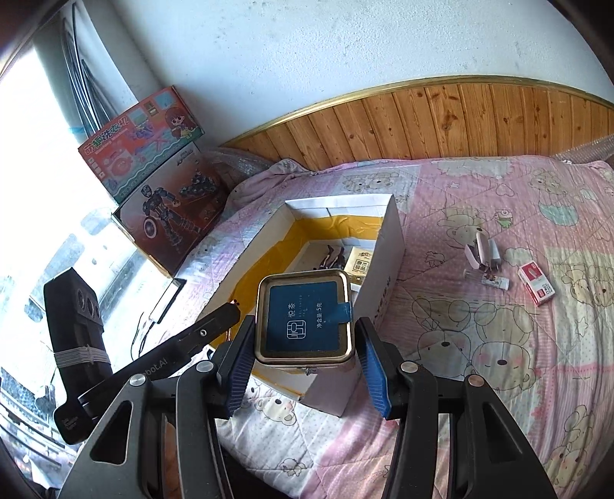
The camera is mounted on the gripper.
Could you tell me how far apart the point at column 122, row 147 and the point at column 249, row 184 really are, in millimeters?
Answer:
The 3D distance between the point at column 122, row 147 and the point at column 249, row 184 comes to 526 millimeters.
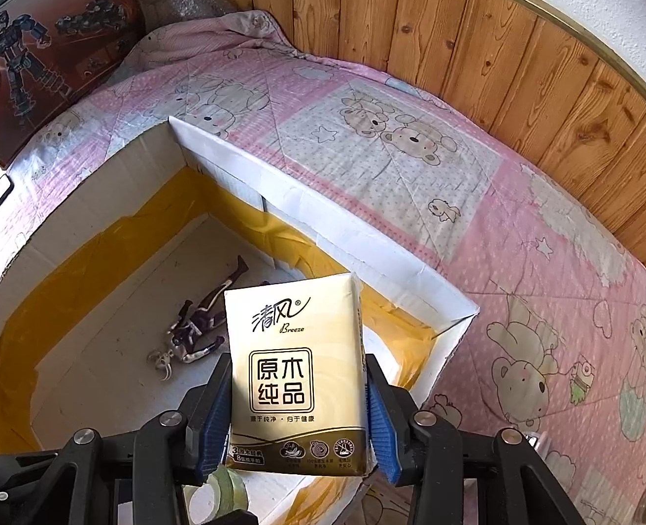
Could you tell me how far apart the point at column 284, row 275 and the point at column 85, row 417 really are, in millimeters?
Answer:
The 3D distance between the point at column 284, row 275 and the point at column 85, row 417 comes to 227 millimeters.
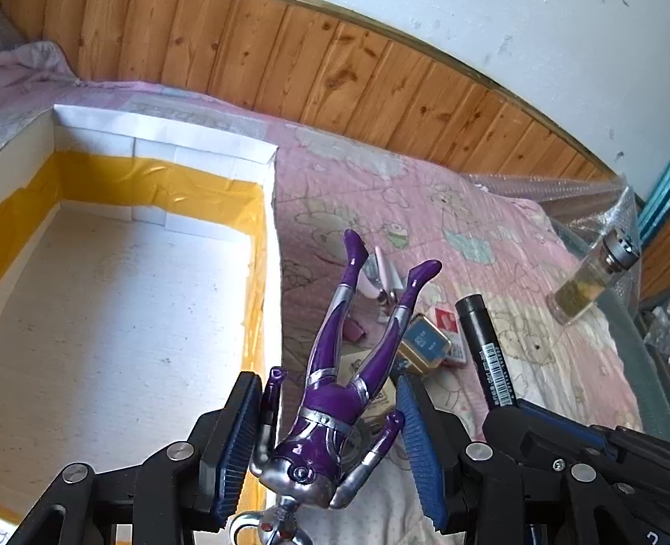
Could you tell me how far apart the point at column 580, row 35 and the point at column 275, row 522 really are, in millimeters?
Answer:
The 3D distance between the point at column 580, row 35 and the point at column 275, row 522 comes to 898 millimeters.
